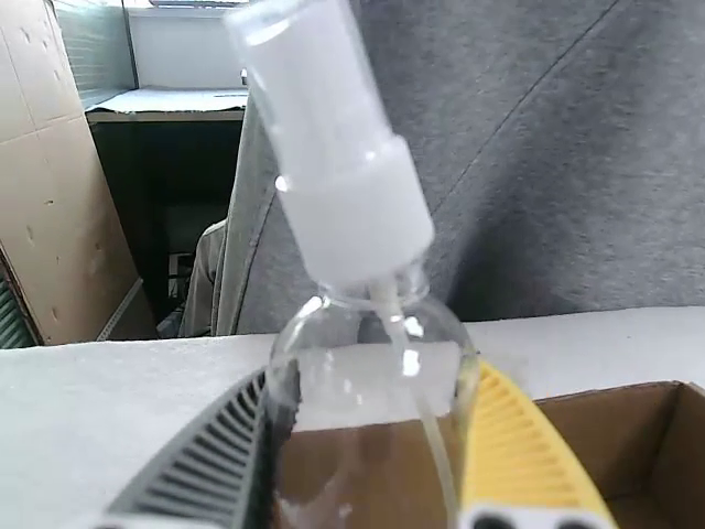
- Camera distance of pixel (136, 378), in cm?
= 29.2
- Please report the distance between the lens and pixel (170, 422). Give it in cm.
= 25.7
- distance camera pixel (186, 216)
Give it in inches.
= 58.0
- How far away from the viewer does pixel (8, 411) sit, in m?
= 0.267
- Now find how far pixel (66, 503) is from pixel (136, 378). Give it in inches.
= 3.4
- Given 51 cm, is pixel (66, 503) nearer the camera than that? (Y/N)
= Y
